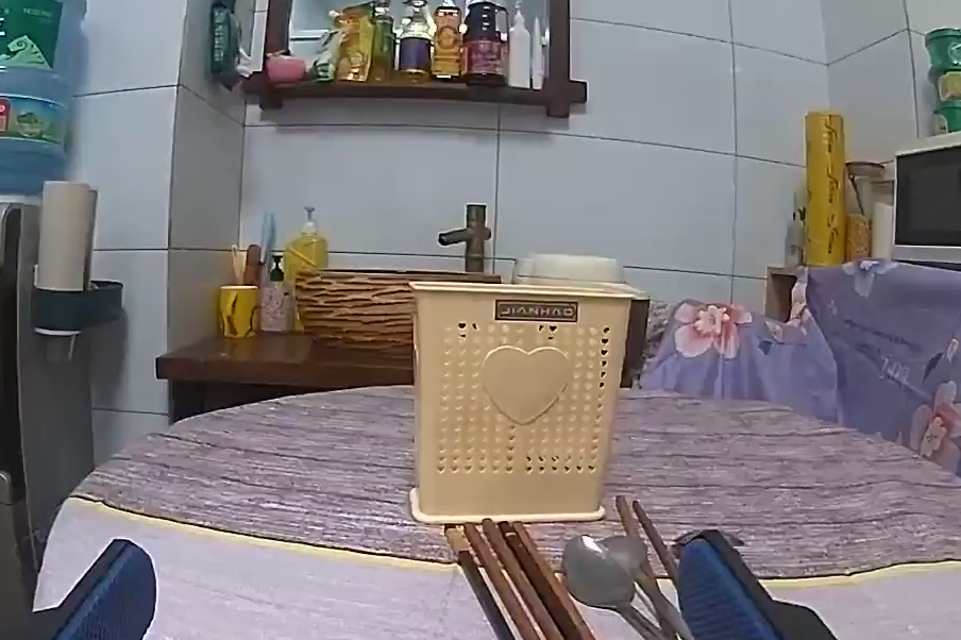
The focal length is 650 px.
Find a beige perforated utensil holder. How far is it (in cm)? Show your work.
Location: (518, 367)
Endpoints: (416, 402), (615, 403)
Apparent span = √((615 - 416)² + (403 - 402)²) = 199 px
Physical span ≈ 13.1 cm
Distance from the camera = focal length × physical span / apparent span = 650 × 13.1 / 199 = 42.8 cm
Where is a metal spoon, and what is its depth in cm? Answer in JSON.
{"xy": [594, 573], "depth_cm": 32.1}
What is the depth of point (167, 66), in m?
1.036
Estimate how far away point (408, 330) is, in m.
1.065
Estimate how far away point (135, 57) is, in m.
1.034
